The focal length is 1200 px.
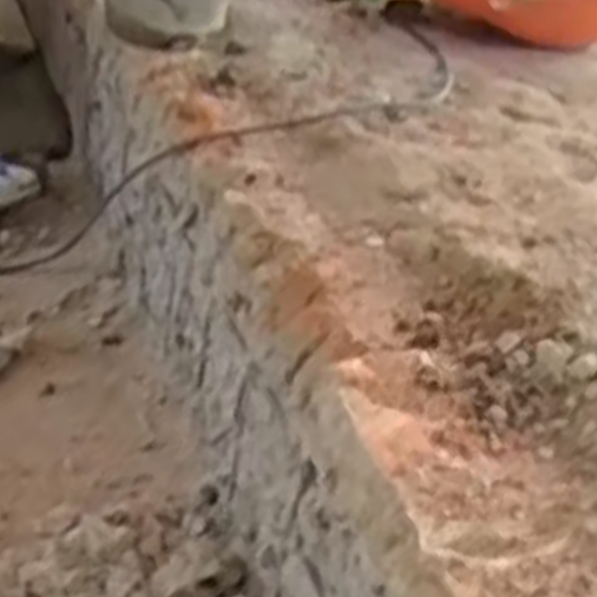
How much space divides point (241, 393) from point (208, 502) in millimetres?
154

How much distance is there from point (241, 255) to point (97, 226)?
539 mm

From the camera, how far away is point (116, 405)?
136.5cm

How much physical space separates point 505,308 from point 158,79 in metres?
0.749

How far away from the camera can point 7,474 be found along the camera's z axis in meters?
1.255

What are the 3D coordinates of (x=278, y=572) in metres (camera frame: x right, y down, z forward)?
(-0.016, 0.227, 0.980)

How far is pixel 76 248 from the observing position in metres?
1.671

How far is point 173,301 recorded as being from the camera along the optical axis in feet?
4.506

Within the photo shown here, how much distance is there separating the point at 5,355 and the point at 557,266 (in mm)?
703

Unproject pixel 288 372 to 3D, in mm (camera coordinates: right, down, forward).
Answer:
(-9, 63, 1023)

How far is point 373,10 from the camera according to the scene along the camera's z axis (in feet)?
6.550

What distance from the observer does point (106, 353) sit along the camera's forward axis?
147.7 centimetres

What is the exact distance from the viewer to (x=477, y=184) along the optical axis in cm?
125.3

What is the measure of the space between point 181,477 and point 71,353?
29.8 centimetres

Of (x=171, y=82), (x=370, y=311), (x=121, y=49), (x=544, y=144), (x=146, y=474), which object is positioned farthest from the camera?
(x=121, y=49)

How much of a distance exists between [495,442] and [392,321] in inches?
7.55

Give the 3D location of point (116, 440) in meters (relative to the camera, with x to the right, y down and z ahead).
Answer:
(-0.200, 0.156, 1.303)

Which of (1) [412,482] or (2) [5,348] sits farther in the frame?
(2) [5,348]

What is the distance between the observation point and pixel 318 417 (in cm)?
91.6

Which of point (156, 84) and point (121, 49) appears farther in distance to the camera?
point (121, 49)

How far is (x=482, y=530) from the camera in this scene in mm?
758

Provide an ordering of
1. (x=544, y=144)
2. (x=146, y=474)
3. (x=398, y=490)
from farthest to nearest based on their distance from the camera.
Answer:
(x=544, y=144) > (x=146, y=474) > (x=398, y=490)

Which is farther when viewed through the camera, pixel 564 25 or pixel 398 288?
pixel 564 25
